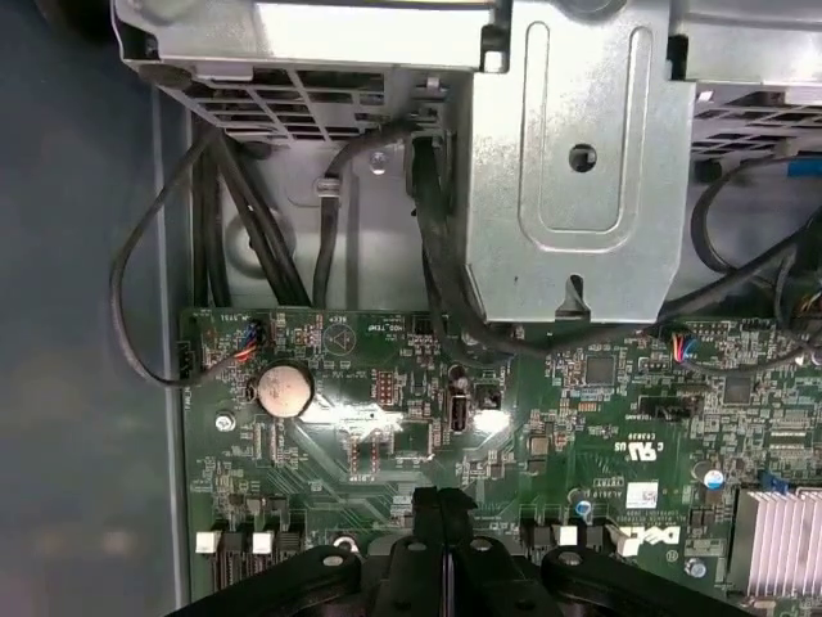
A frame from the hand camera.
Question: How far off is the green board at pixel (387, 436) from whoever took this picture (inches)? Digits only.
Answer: 7.9

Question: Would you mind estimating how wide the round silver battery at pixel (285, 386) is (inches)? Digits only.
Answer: 0.9

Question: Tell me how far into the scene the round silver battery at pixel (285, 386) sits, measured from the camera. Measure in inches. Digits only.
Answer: 7.5

